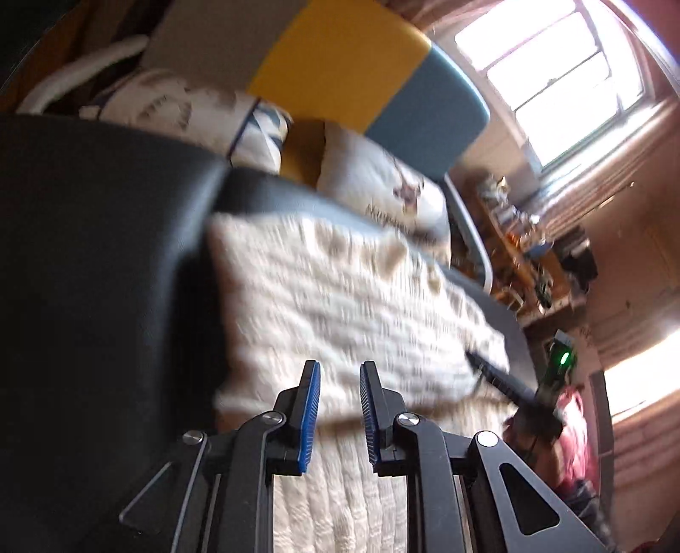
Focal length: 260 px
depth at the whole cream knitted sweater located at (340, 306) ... 19.6 cm
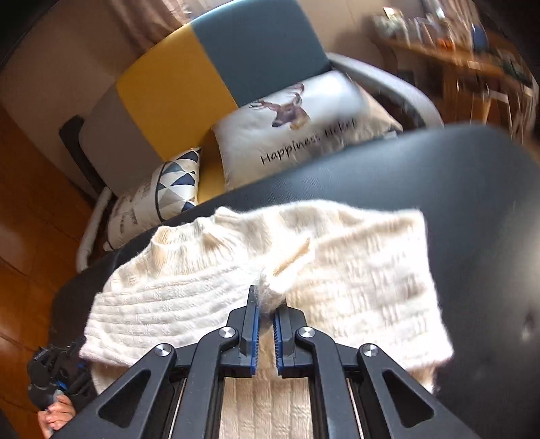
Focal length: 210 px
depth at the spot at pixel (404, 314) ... 12.3 cm
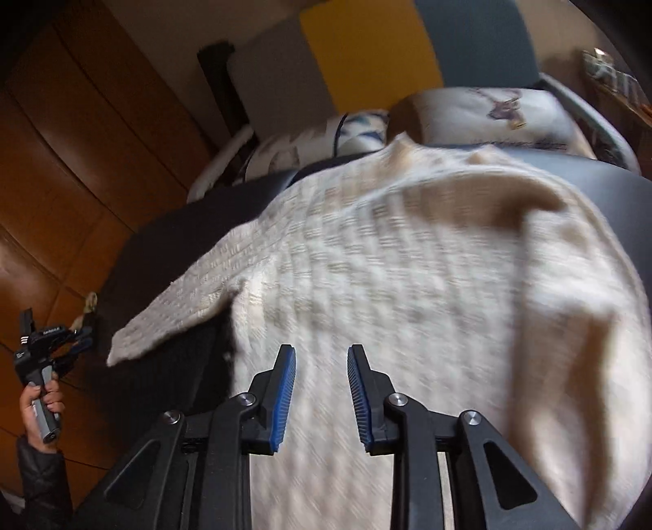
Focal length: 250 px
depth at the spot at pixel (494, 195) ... 18.1 cm
